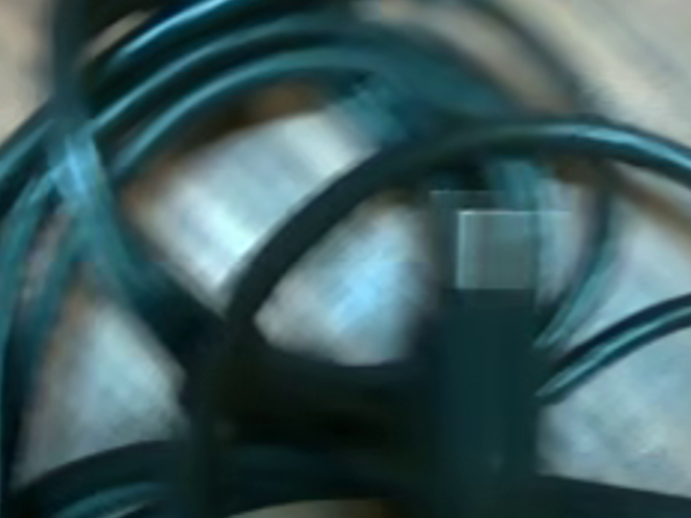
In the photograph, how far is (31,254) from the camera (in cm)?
13.2

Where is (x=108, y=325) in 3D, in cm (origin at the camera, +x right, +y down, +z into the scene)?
(-3.2, 0.9, 13.2)

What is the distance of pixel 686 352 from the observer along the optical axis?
136 millimetres

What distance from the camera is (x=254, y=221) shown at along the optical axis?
5.35 inches

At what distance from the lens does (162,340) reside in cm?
12.5

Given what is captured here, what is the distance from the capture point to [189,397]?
12.0 cm

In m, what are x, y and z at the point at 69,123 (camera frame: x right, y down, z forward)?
(-0.035, -0.017, 0.126)

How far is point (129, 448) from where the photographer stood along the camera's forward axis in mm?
124

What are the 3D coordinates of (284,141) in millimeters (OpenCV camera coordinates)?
(-8, -16, 138)

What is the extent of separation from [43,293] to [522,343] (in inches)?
2.53

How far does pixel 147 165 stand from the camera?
0.134 m

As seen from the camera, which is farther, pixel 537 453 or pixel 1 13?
pixel 1 13

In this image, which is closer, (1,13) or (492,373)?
(492,373)

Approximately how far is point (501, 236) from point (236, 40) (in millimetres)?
44

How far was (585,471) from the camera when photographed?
0.132m

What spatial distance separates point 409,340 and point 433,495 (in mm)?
24

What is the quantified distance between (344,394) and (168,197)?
0.038 metres

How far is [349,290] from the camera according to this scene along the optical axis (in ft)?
0.443

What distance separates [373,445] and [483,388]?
1.6 cm

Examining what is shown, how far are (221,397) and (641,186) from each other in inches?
2.66
